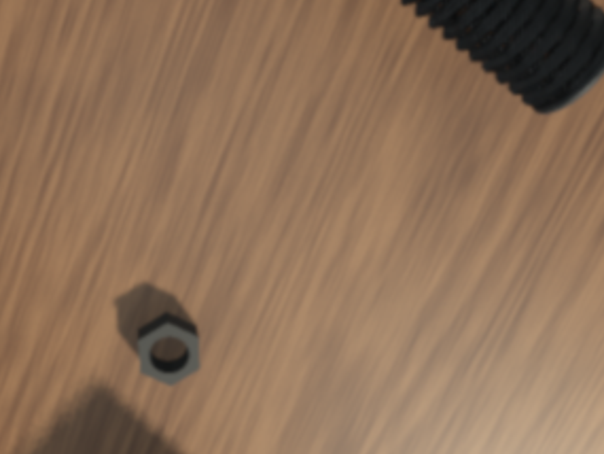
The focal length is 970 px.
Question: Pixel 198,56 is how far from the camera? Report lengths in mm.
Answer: About 192 millimeters.

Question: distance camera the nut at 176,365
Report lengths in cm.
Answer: Estimated at 20.6 centimeters.

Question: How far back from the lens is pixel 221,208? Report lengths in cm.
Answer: I'd say 20.1 centimeters.

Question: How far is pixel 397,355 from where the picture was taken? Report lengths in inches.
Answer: The depth is 8.6 inches.

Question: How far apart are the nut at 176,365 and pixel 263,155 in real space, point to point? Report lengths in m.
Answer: About 0.048 meters, straight-line.

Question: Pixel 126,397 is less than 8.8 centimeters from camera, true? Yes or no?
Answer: No

